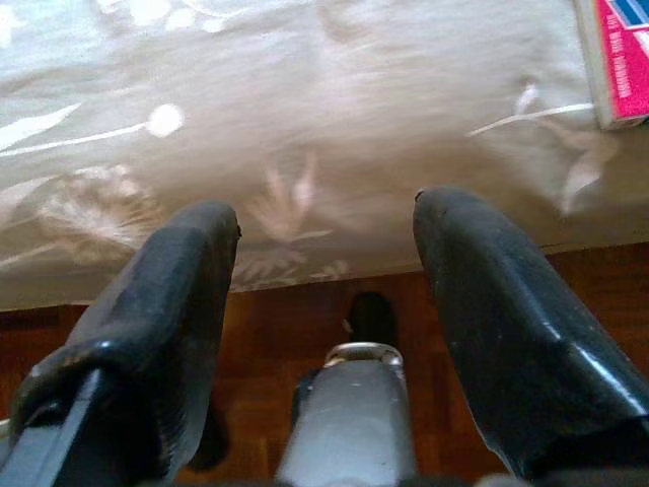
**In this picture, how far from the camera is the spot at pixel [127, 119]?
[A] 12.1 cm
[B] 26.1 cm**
[B]

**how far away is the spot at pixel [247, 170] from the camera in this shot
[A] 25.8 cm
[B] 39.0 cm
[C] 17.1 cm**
[A]

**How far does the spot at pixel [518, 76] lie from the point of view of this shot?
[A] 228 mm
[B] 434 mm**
[A]

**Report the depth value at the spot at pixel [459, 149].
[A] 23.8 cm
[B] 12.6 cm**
[A]

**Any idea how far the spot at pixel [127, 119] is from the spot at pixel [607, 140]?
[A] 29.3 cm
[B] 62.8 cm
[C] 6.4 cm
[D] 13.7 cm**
[A]

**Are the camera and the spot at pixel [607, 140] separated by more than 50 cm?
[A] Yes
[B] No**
[B]

